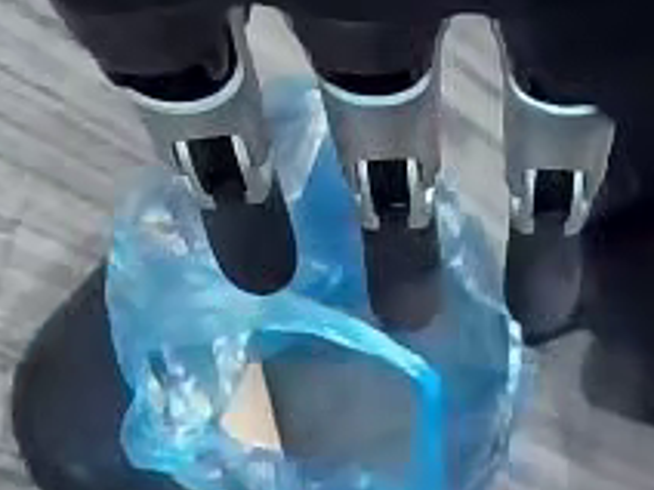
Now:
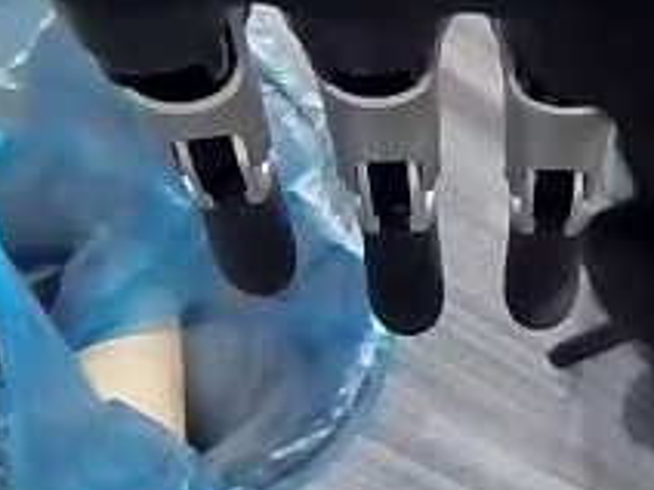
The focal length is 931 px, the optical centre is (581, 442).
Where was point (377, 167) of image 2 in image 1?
on the gripper
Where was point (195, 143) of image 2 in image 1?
on the gripper
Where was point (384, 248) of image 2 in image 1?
on the gripper
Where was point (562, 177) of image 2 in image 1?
on the gripper
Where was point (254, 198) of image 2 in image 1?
on the gripper
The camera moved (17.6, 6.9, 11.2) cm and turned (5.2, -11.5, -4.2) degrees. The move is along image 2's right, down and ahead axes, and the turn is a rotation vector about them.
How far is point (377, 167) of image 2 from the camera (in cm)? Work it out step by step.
In image 1: it moves with the camera, so can't triangulate
Depth by eye ≈ 16.0 cm
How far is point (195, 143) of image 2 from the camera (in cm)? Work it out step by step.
In image 1: it moves with the camera, so can't triangulate
Depth by eye ≈ 13.6 cm
